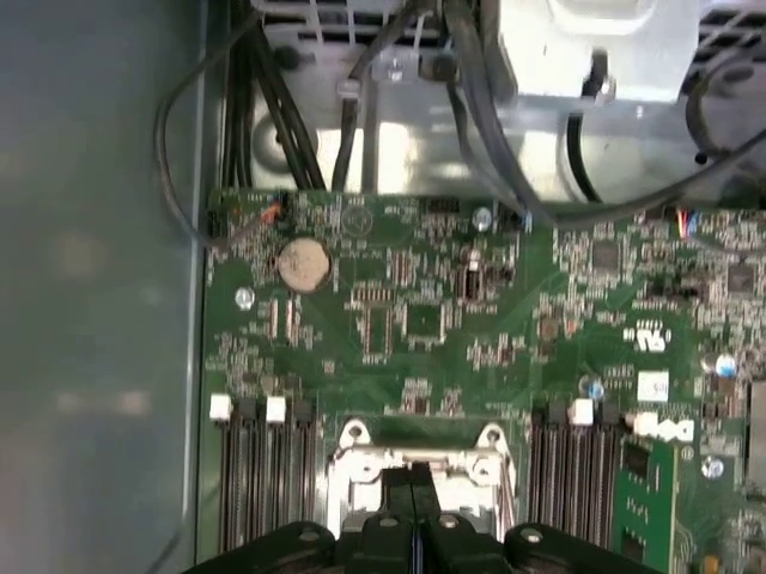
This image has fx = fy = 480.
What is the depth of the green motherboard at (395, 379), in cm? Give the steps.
Physical size ≈ 22.6 cm
Edges: (202, 373), (750, 390)
Size in the image = √((750 - 202)² + (390 - 373)²) = 548 px
Distance from the camera = focal length × physical size / size in the image = 480 × 22.6 / 548 = 19.8 cm
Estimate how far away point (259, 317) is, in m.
0.191
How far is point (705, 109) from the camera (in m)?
0.211
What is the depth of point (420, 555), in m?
0.109
